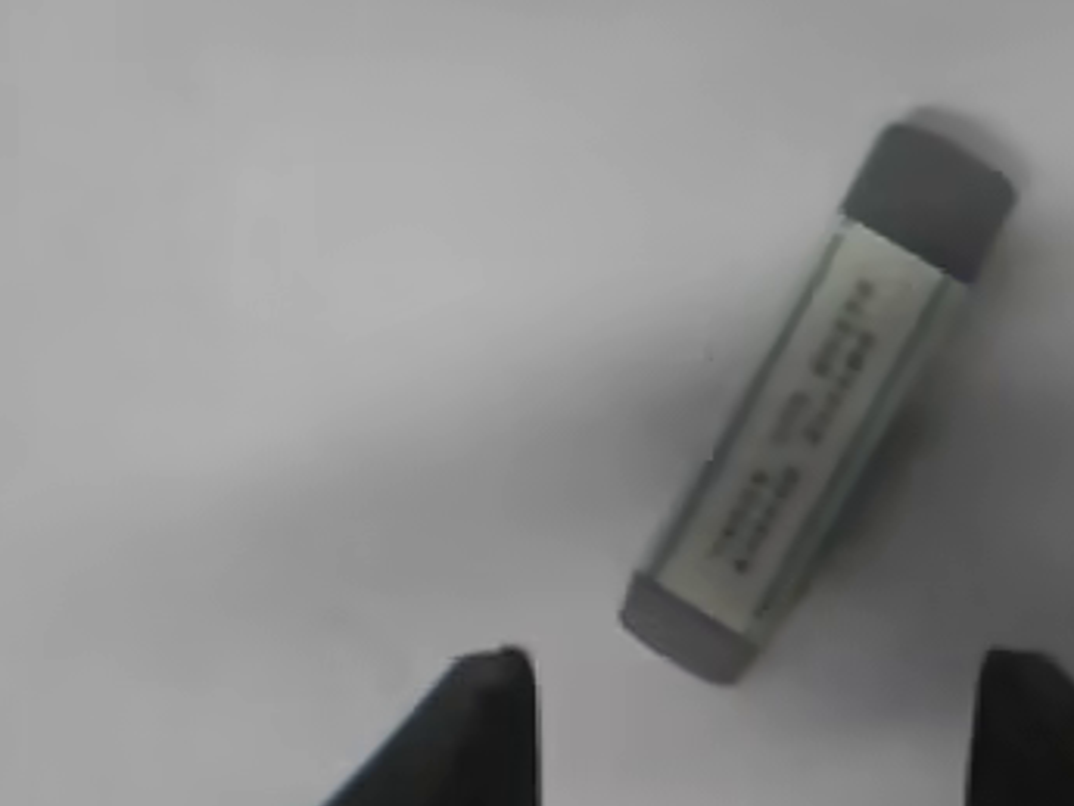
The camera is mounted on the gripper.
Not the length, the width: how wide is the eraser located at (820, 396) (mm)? 15 mm
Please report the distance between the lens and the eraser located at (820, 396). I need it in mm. 152 mm
